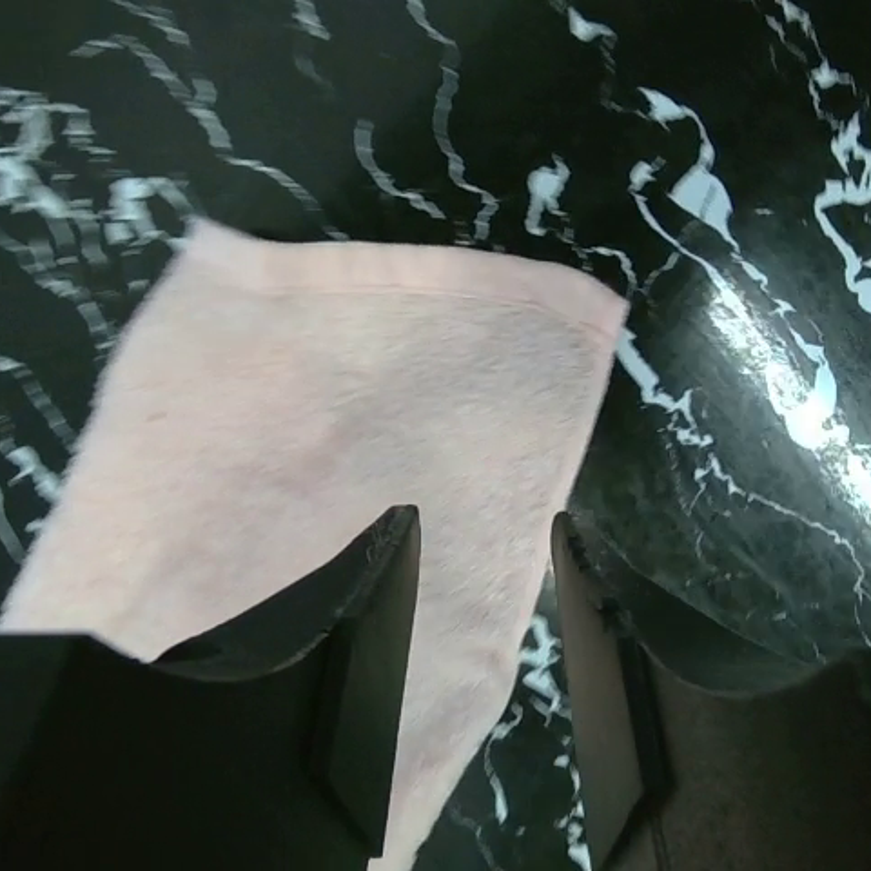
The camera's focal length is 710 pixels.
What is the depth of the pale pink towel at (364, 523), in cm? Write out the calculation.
Physical span ≈ 17.8 cm
Edge pixels: (95, 408), (536, 596)
Apparent span = √((536 − 95)² + (596 − 408)²) = 479 px
Distance from the camera = focal length × physical span / apparent span = 710 × 17.8 / 479 = 26.4 cm
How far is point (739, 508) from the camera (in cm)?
22.9
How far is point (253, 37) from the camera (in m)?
0.234
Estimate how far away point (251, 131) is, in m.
0.240
